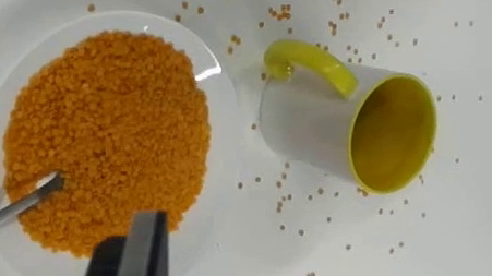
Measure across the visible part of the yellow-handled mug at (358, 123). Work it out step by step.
True size ≈ 12.1 cm
Opposite edges: (263, 94), (431, 146)
Size in the image = √((431 - 263)² + (146 - 94)²) = 176 px
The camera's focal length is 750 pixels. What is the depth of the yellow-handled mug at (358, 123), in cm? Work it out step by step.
Depth = focal length · true size / size in the image = 750 · 12.1 / 176 = 51.6 cm
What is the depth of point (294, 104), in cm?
51.0
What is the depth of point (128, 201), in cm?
47.9
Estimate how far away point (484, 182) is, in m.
0.717
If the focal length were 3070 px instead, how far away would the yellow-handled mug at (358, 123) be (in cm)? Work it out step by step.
Depth = focal length · true size / size in the image = 3070 · 12.1 / 176 = 211.1 cm
